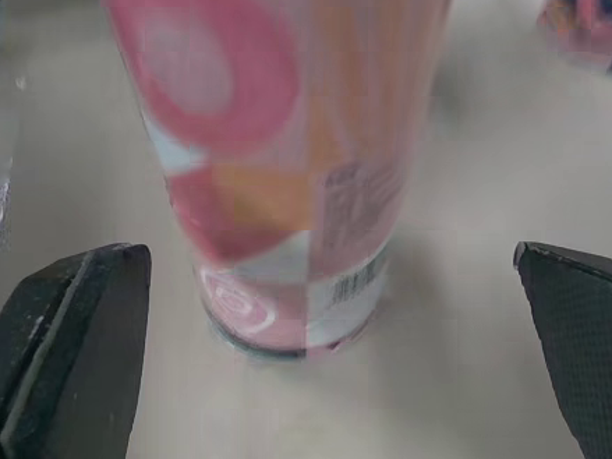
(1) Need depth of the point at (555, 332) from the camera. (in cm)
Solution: Approximately 9.2 centimeters
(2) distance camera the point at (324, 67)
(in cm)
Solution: Approximately 8.2 centimeters
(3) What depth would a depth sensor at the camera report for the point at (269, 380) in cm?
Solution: Approximately 16.8 centimeters
